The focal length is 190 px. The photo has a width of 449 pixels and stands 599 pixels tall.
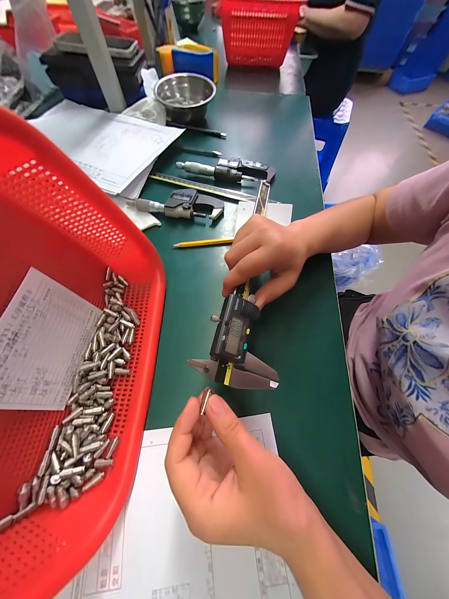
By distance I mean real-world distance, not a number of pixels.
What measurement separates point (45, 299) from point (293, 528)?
0.260m

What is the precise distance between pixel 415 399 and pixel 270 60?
83.9 centimetres

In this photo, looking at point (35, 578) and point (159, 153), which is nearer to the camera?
point (35, 578)

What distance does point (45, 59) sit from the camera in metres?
0.379

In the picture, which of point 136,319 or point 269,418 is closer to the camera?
point 269,418

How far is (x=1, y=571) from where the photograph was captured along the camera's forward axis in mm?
124

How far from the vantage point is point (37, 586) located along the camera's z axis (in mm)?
121

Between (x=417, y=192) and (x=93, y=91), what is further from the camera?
(x=93, y=91)

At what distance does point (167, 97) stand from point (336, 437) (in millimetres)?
673

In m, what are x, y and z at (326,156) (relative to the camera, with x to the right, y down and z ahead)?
(0.553, -0.773, 1.054)

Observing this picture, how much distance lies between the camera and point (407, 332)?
0.640 feet

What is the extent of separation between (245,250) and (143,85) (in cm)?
49.9

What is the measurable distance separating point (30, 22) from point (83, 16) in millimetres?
180

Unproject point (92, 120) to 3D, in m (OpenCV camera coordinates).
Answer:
(-0.276, -0.374, 0.407)

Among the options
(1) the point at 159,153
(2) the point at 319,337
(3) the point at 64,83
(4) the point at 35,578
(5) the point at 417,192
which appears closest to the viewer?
(4) the point at 35,578

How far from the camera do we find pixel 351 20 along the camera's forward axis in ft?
1.999

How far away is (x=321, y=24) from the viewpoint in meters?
0.559

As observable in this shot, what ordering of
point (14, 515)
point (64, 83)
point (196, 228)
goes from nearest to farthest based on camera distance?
point (14, 515)
point (196, 228)
point (64, 83)

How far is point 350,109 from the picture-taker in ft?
3.235

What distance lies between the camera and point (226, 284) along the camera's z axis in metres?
0.199

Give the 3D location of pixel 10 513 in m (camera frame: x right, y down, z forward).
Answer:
(-0.169, 0.169, 0.154)

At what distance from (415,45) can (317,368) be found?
285.0cm

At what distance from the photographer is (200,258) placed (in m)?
0.312
